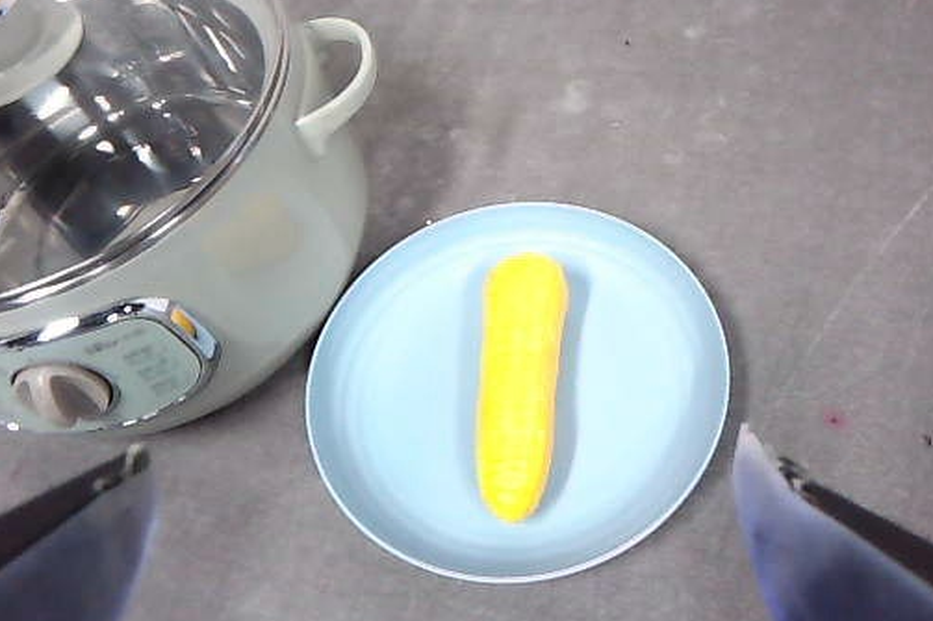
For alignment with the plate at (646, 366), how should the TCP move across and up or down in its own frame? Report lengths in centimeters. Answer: right by 9.4cm, down by 9.9cm
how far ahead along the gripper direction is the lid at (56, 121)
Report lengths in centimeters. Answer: 36.6cm
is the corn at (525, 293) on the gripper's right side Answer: yes
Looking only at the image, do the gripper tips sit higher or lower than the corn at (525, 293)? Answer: lower
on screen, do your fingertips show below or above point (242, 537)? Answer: above
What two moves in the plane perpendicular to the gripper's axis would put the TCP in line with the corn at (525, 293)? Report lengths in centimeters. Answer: right by 3.6cm, down by 6.5cm
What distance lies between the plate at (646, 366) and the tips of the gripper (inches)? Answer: 11.2in
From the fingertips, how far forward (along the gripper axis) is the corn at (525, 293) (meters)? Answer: 0.259m
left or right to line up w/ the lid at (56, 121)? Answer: left
